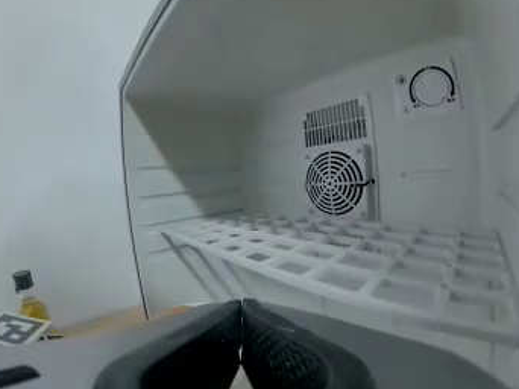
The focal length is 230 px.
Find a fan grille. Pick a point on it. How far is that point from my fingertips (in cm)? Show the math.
Where the fingertips would meet: at (232, 292), depth ≈ 10.7 cm
Fan grille: at (337, 184), depth ≈ 25.8 cm
Ahead = object depth - fingertip depth = 25.8 - 10.7 = 15.1 cm
Right of the fingertips ≈ 11.4 cm
Down from the fingertips ≈ -5.3 cm
Distance = √(ahead² + right² + down²) = √(15.1² + 11.4² + (-5.3)²) = 19.6 cm
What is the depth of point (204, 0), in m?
0.131
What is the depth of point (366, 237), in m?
0.179
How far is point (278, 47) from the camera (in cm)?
19.8
